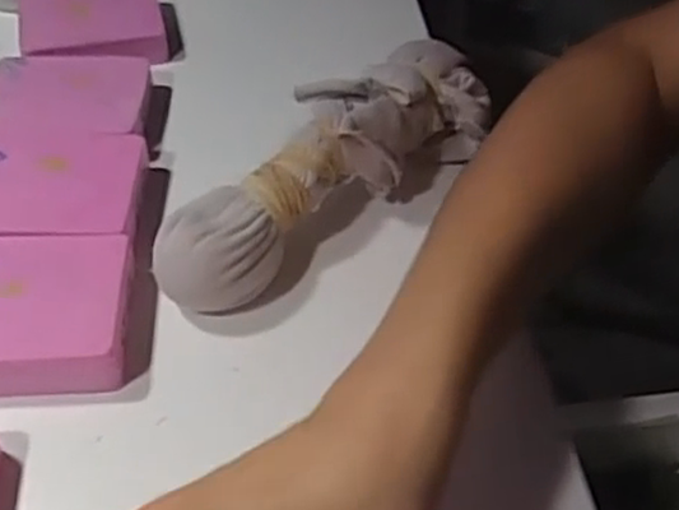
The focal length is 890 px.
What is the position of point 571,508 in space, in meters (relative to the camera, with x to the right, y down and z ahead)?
(0.075, 0.082, 0.286)

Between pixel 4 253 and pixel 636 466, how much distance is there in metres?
0.271

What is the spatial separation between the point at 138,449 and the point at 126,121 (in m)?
0.154

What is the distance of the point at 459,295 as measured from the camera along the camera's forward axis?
249mm

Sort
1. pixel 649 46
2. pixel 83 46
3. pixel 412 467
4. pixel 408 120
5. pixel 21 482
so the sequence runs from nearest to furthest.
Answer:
1. pixel 412 467
2. pixel 21 482
3. pixel 649 46
4. pixel 408 120
5. pixel 83 46

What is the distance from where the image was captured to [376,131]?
0.350m

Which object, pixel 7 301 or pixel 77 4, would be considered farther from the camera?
pixel 77 4

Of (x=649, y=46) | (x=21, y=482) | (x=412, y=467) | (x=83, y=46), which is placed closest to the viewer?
(x=412, y=467)

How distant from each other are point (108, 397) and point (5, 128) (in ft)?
0.443

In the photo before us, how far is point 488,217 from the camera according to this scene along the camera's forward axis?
0.282m

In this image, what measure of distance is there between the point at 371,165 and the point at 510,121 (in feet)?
0.192

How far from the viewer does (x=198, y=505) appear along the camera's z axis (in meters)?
0.217

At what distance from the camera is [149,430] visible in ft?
1.002

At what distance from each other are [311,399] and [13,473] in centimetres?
10.2

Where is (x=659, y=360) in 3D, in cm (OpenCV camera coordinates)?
(37.3, 12.3, 103.1)

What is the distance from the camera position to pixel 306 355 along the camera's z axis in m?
0.331

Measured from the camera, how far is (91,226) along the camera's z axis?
341mm

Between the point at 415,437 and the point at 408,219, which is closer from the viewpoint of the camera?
the point at 415,437

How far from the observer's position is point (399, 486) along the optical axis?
0.220 meters

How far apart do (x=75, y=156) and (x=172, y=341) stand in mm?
97

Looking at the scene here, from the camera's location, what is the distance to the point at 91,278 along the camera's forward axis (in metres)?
0.324

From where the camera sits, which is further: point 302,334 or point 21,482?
point 302,334

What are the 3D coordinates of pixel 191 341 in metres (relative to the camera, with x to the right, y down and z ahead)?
(-0.055, 0.032, 0.330)
